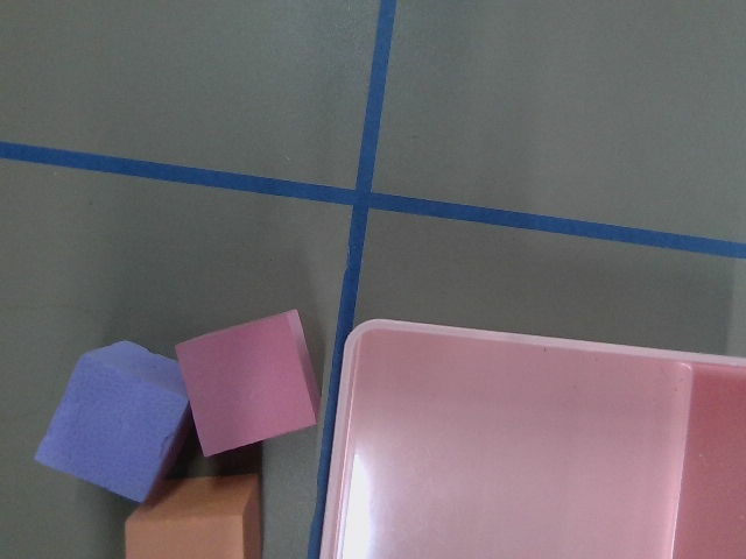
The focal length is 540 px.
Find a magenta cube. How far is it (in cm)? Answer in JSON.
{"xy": [250, 381], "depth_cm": 27.9}
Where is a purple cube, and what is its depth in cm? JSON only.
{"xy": [112, 437], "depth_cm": 27.5}
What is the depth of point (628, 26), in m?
0.352
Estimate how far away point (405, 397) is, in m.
0.341
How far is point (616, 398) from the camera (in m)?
0.350
